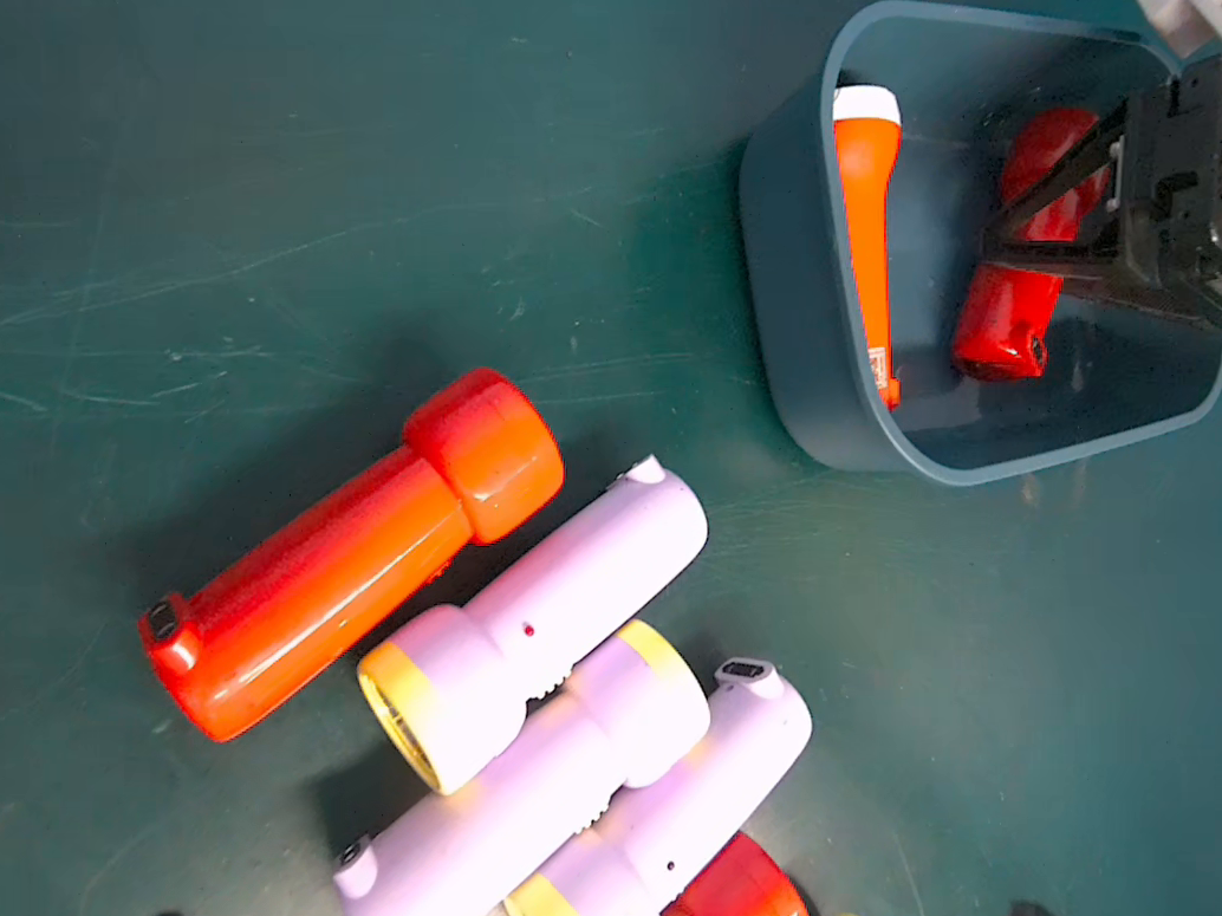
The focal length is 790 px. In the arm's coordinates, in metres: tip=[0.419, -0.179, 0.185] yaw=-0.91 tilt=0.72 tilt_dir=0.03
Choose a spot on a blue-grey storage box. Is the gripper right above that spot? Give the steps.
Blue-grey storage box: pixel (778, 317)
Going straight down, the gripper lands at: (341, 670)
Offset right in the picture ≈ 0.157 m
Offset up in the picture ≈ 0.119 m
Picture right, in the arm's axes = (cos(yaw), sin(yaw)) = (cos(-0.91), sin(-0.91)) = (0.614, -0.790)
Picture up, in the arm's axes = (-sin(yaw), cos(yaw)) = (0.790, 0.614)
Move = offset right * picture right + offset up * picture up = 0.157 * (0.614, -0.790) + 0.119 * (0.790, 0.614) = (0.190, -0.051) m
Goal = tip + move = (0.419, -0.179) + (0.190, -0.051) = (0.609, -0.230) m
Length of the move = sqrt(0.190^2 + (-0.051)^2) = 0.197 m
Lined up (within 0.02 m)? 0.197 >= 0.02, so no
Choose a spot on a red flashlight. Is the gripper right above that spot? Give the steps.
Red flashlight: pixel (1013, 316)
Going straight down, the gripper lands at: (341, 670)
Offset right in the picture ≈ 0.284 m
Offset up in the picture ≈ 0.133 m
Picture right, in the arm's axes = (cos(yaw), sin(yaw)) = (cos(-0.91), sin(-0.91)) = (0.614, -0.790)
Picture up, in the arm's axes = (-sin(yaw), cos(yaw)) = (0.790, 0.614)
Move = offset right * picture right + offset up * picture up = 0.284 * (0.614, -0.790) + 0.133 * (0.790, 0.614) = (0.279, -0.143) m
Goal = tip + move = (0.419, -0.179) + (0.279, -0.143) = (0.698, -0.322) m
Length of the move = sqrt(0.279^2 + (-0.143)^2) = 0.314 m
Lined up (within 0.02 m)? 0.314 >= 0.02, so no
